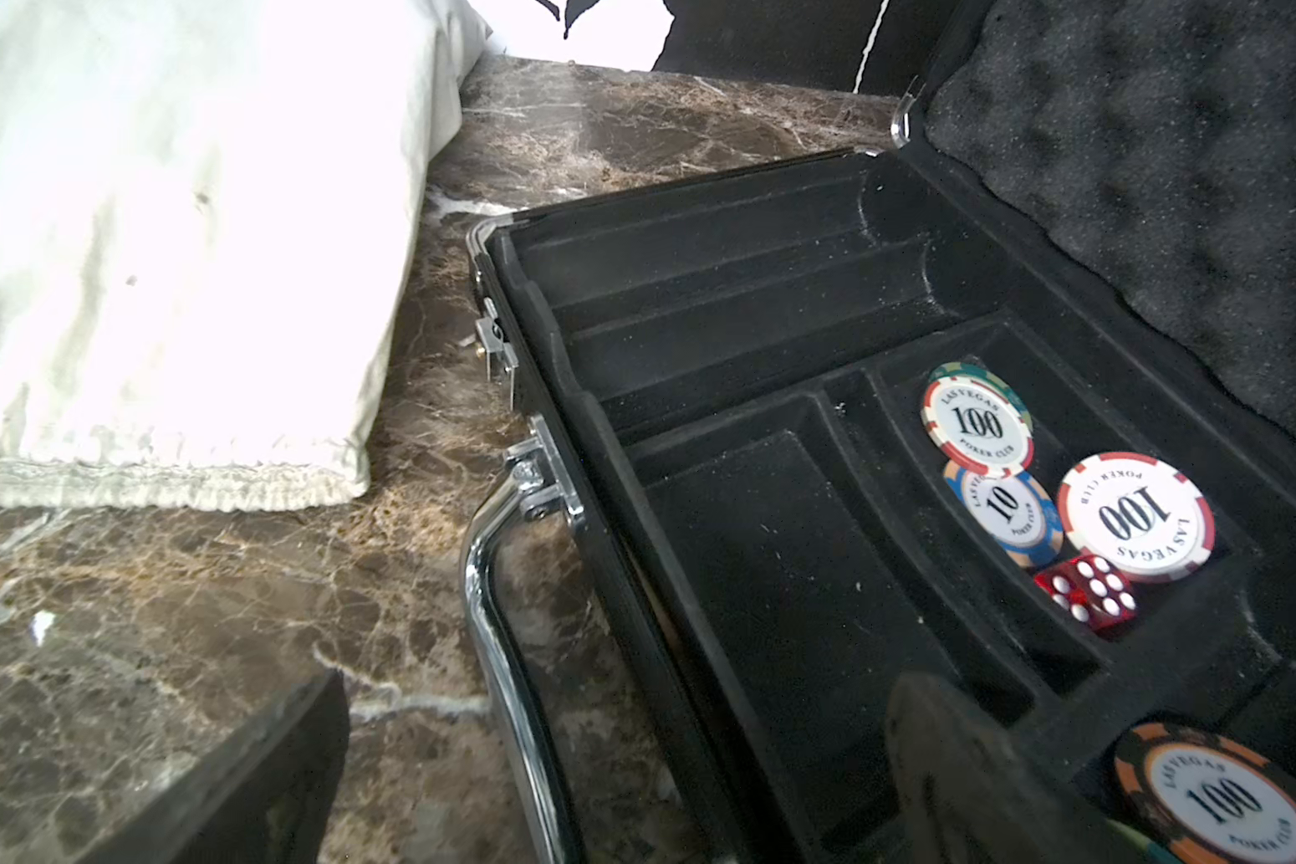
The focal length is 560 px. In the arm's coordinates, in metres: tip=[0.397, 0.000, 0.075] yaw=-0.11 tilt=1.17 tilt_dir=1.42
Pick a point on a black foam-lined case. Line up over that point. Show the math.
Black foam-lined case: pixel (1173, 126)
Where the gripper would land: (590, 762)
Error right in the picture ~ 0.191 m
Error up in the picture ~ 0.166 m
Picture right, in the arm's axes = (cos(yaw), sin(yaw)) = (cos(-0.11), sin(-0.11)) = (0.994, -0.110)
Picture up, in the arm's axes = (-sin(yaw), cos(yaw)) = (0.110, 0.994)
Move = error right * picture right + error up * picture up = 0.191 * (0.994, -0.110) + 0.166 * (0.110, 0.994) = (0.208, 0.144) m
New position = tip + move = (0.397, 0.000) + (0.208, 0.144) = (0.605, 0.144) m
Distance to move = sqrt(0.208**2 + 0.144**2) = 0.253 m
Already lined up (within 0.02 m)? 0.253 >= 0.02, so no
